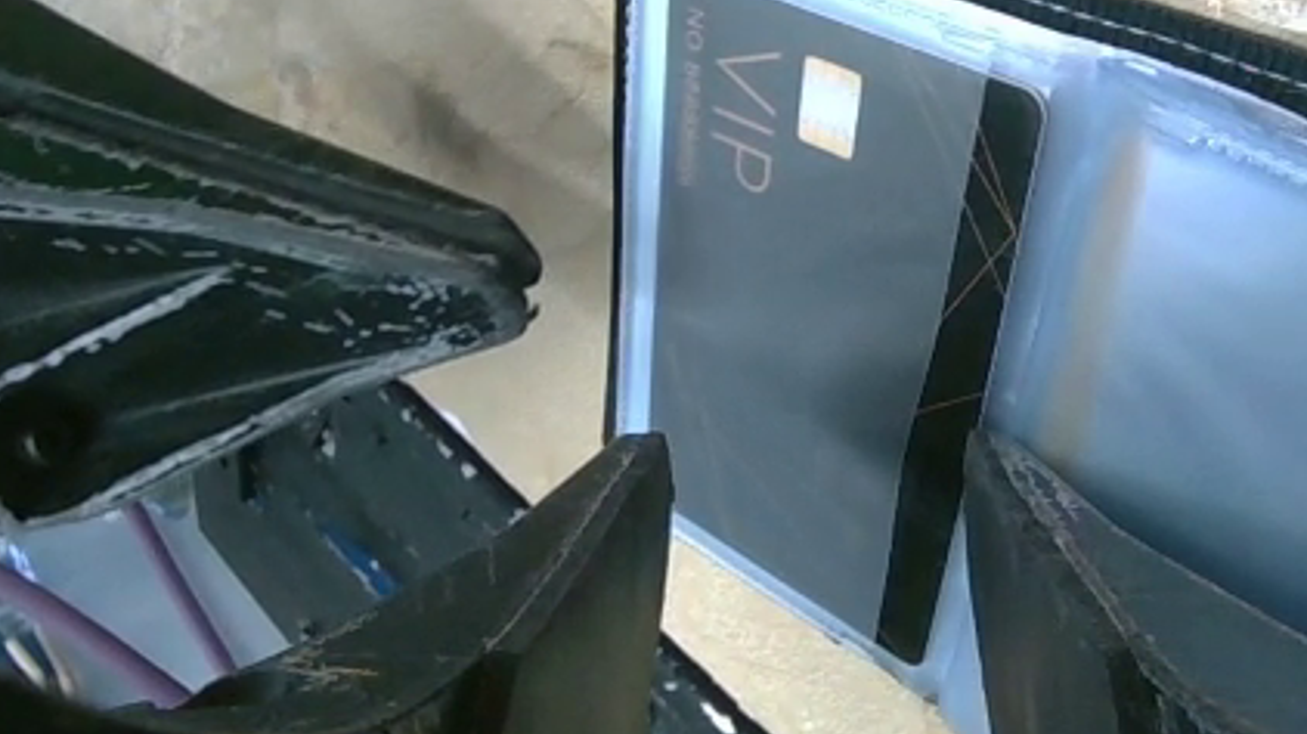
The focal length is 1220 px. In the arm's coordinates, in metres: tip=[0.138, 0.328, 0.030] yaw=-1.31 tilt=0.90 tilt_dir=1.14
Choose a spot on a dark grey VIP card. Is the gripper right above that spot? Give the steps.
Dark grey VIP card: at (843, 171)
Spot straight below the gripper: (886, 428)
Error right in the image ≈ -0.006 m
Error up in the image ≈ 0.034 m
Image right, in the arm's axes = (cos(yaw), sin(yaw)) = (cos(-1.31), sin(-1.31)) = (0.258, -0.966)
Image up, in the arm's axes = (-sin(yaw), cos(yaw)) = (0.966, 0.258)
Move = error right × image right + error up × image up = -0.006 × (0.258, -0.966) + 0.034 × (0.966, 0.258) = (0.031, 0.015) m
New position = tip + move = (0.138, 0.328) + (0.031, 0.015) = (0.169, 0.343) m
Length of the move = √(0.031² + 0.015²) = 0.034 m
Lined up (within 0.02 m)? 0.034 ≥ 0.02, so no
